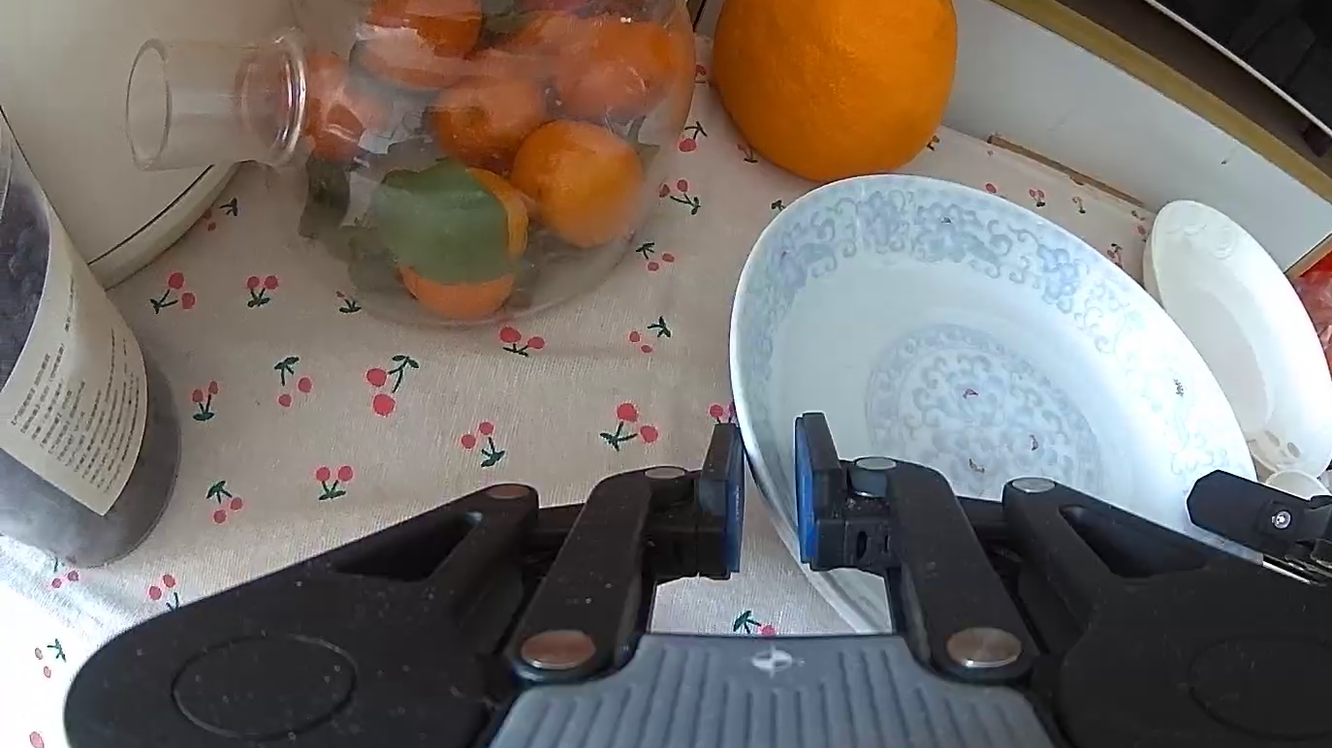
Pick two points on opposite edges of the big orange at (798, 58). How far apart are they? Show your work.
Real size ≈ 9.4 cm
Endpoints: (713, 58), (955, 58)
Size in the image = 955 − 713 = 242 px
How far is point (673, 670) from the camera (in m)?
0.057
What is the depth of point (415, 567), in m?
0.076
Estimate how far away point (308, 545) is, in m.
0.151
